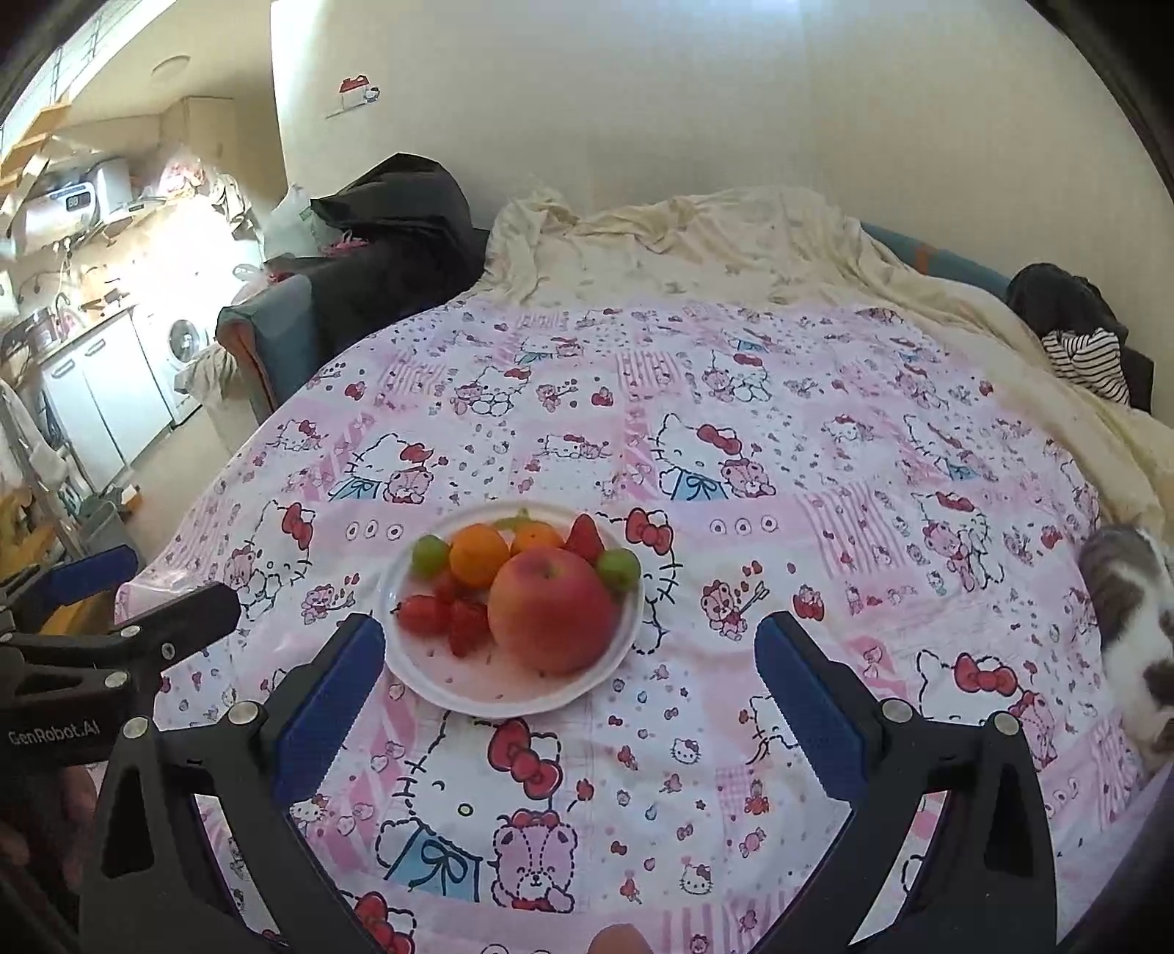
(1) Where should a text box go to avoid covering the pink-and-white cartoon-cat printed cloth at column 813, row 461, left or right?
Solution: Left
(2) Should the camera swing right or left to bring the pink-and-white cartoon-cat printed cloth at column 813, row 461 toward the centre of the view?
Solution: Right
